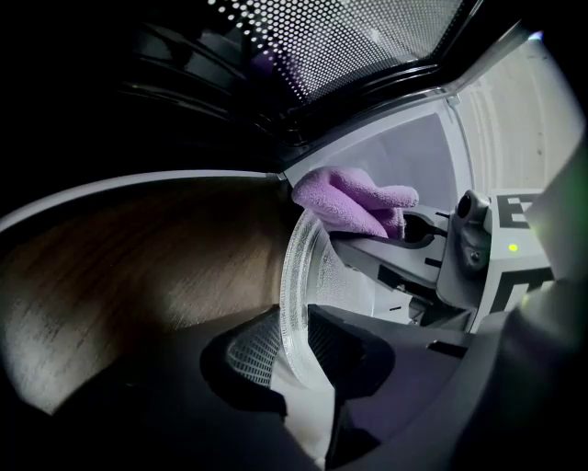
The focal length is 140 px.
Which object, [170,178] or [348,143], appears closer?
[170,178]

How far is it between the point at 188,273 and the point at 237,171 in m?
0.087

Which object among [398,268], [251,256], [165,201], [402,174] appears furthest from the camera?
[402,174]

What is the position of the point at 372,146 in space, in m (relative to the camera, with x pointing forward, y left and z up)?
(0.310, -0.215, 0.247)

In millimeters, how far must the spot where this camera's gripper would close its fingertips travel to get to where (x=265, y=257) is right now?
50

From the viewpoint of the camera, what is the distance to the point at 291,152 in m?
0.114

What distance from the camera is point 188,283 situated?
62 millimetres

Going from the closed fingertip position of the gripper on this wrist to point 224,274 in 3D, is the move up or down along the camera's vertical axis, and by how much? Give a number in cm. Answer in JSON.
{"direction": "up", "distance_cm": 2.9}

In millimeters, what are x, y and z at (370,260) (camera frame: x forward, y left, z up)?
(99, -60, -18)

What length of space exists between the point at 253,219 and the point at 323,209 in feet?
0.207

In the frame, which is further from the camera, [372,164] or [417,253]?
[372,164]

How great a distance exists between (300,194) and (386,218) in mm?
82

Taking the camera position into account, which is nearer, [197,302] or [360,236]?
[197,302]

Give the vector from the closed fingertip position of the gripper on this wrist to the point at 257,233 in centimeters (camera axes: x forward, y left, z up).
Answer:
(1.2, 4.0, 5.7)

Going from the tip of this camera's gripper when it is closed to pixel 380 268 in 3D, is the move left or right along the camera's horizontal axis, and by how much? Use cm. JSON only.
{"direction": "right", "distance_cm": 5.8}

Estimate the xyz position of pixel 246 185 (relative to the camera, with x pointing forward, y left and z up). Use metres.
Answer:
(0.121, 0.044, 0.048)

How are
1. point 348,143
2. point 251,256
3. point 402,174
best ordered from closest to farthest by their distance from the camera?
1. point 251,256
2. point 348,143
3. point 402,174

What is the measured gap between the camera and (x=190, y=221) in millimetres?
72

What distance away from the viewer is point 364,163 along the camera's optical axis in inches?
13.66

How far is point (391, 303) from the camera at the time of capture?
0.239m

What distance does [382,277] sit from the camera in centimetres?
9.6

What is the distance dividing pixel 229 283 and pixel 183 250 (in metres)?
0.036

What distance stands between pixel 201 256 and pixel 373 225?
0.126 m

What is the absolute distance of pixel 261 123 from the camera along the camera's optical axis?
2.61 inches

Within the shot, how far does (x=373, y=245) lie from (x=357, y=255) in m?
0.015

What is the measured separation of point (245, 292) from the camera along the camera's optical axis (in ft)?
0.306

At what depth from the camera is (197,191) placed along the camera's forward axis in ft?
0.264
